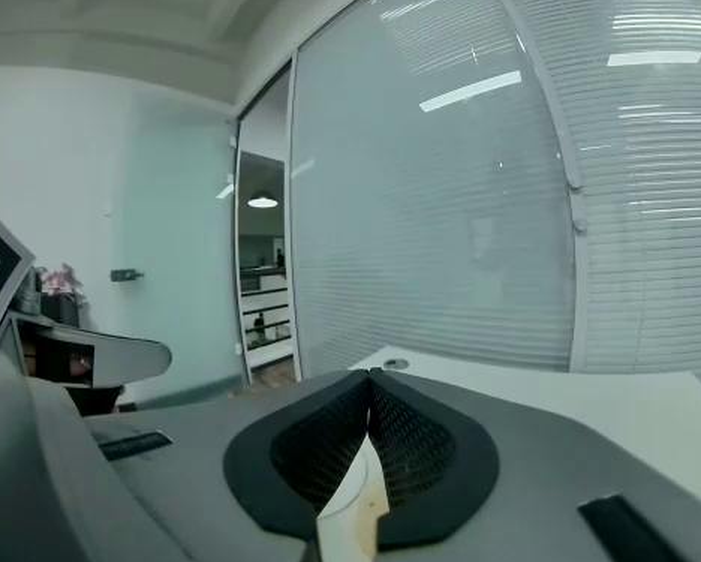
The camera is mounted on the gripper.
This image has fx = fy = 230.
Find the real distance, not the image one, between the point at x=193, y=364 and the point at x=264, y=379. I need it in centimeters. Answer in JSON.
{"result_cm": 63.2}
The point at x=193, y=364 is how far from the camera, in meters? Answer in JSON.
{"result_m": 1.551}
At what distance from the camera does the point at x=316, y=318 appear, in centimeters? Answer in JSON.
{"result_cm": 99.8}
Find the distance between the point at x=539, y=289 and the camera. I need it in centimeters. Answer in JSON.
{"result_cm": 41.5}
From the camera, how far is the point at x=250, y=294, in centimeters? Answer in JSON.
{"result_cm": 219.8}
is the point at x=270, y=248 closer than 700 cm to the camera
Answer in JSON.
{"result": true}
